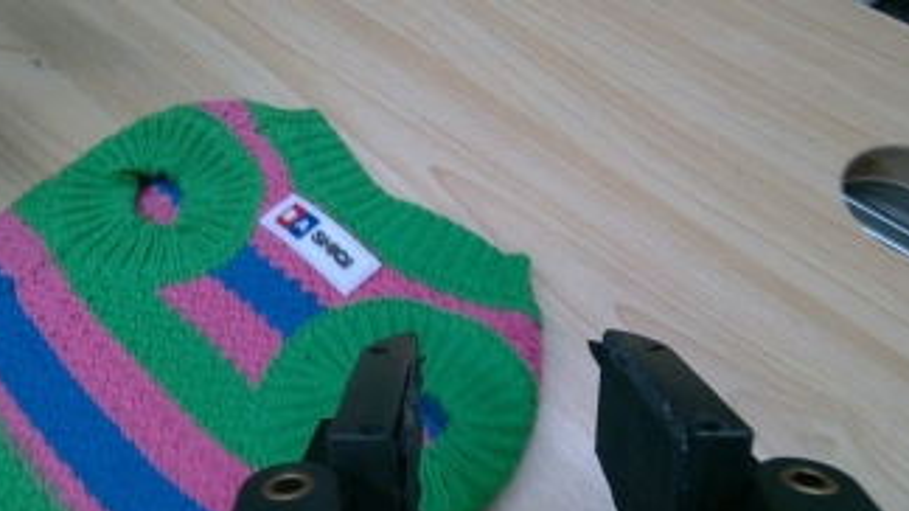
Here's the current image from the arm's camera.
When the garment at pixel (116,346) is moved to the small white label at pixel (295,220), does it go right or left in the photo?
right
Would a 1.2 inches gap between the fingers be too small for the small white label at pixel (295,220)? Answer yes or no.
no
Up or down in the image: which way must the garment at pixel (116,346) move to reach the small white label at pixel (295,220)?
up
